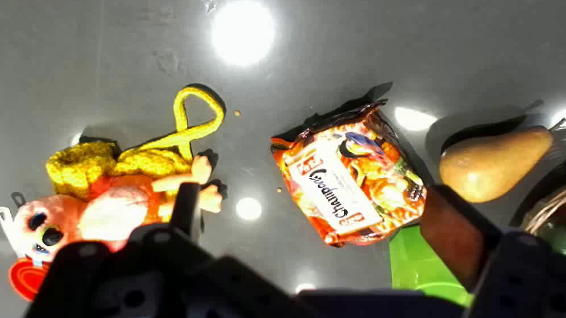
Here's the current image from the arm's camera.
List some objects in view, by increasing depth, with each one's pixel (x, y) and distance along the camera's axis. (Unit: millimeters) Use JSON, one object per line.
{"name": "brown pear", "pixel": [479, 170], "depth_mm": 406}
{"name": "green plastic cup", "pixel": [415, 265], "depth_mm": 448}
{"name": "orange snack packet", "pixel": [345, 168], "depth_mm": 452}
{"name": "yellow knitted bag", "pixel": [71, 171], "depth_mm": 491}

